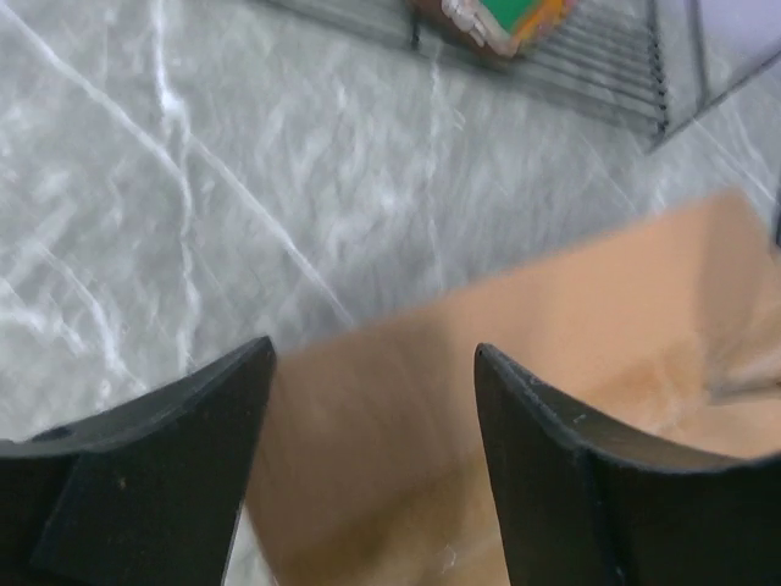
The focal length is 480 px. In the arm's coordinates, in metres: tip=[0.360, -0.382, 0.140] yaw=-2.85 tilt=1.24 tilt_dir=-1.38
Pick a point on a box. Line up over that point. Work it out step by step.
Box: at (370, 488)
Going straight down, the gripper lands at: (361, 360)
Offset right in the image ~ 0.005 m
Offset up in the image ~ -0.040 m
Image right, in the arm's axes = (cos(yaw), sin(yaw)) = (cos(-2.85), sin(-2.85)) = (-0.958, -0.287)
Image up, in the arm's axes = (-sin(yaw), cos(yaw)) = (0.287, -0.958)
Move = offset right * image right + offset up * image up = 0.005 * (-0.958, -0.287) + (-0.040) * (0.287, -0.958) = (-0.016, 0.037) m
New position = tip + move = (0.360, -0.382) + (-0.016, 0.037) = (0.344, -0.345) m
Length of the move = sqrt((-0.016)**2 + 0.037**2) = 0.040 m
Lined up already (within 0.02 m)? 0.040 >= 0.02, so no
